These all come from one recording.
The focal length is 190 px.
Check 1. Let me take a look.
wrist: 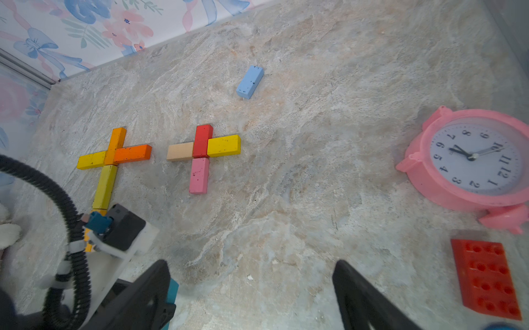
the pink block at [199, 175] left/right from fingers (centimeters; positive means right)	-9.9
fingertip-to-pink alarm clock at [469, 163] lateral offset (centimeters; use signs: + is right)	24.5
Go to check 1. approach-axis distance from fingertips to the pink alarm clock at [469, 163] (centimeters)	12.9
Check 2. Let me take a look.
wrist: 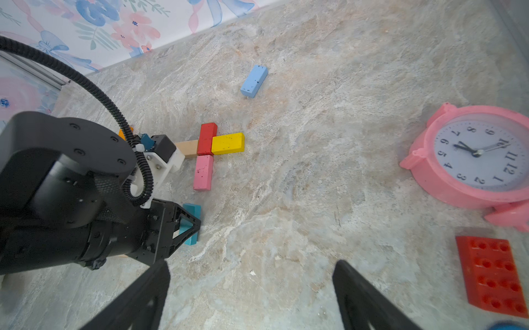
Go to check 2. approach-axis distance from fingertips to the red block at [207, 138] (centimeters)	28.3
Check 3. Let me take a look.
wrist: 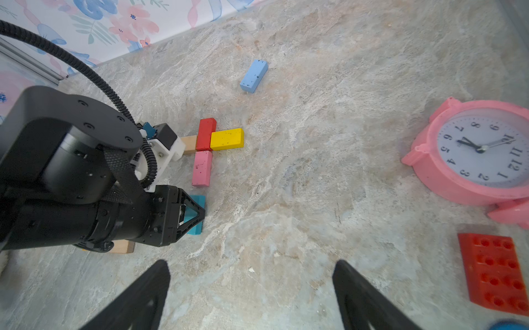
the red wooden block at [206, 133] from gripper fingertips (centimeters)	29.7
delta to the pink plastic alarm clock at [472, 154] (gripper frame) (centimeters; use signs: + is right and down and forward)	[24.5, -0.5, 13.0]
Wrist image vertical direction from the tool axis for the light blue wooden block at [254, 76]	up
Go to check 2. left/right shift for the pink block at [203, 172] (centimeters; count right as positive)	-9.4
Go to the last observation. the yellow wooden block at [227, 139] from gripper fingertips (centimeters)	26.4
